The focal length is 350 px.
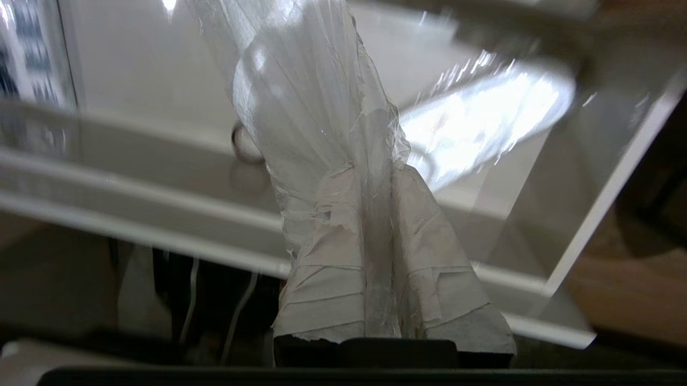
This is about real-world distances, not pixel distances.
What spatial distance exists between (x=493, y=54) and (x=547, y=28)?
0.191 feet

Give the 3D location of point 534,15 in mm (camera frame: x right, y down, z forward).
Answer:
(203, -193, 370)

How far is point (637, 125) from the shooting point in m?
0.29

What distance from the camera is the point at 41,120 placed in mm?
456

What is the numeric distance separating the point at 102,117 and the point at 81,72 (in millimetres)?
64

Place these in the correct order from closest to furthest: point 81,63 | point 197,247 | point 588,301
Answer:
point 197,247
point 81,63
point 588,301

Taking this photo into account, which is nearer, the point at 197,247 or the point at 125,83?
the point at 197,247

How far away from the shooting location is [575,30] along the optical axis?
14.58 inches

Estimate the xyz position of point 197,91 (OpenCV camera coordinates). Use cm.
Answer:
(-20.2, -14.0, 47.1)

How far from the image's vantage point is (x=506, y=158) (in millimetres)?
450

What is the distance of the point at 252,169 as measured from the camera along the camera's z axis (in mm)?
472

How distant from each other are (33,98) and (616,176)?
0.71m

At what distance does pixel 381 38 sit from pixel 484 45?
11.7cm

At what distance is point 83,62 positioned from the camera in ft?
1.56

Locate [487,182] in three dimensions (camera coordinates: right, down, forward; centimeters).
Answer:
(19.2, -1.6, 46.9)

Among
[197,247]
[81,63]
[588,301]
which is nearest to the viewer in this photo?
[197,247]

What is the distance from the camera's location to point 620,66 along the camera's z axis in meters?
0.34

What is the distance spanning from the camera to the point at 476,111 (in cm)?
42.4

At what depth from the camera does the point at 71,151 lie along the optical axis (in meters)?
0.41

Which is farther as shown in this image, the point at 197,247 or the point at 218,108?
the point at 218,108

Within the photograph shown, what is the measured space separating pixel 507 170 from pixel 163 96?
48.1cm

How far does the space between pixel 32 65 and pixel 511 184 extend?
658mm
